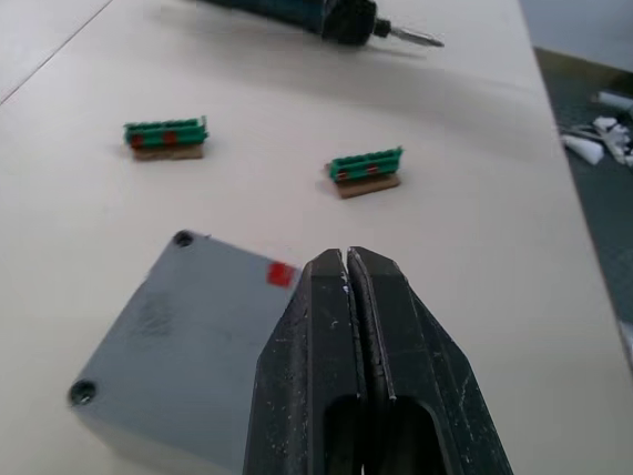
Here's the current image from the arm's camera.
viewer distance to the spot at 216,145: 10.8 in
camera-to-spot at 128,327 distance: 5.3 in
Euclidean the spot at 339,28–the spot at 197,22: 4.7 in
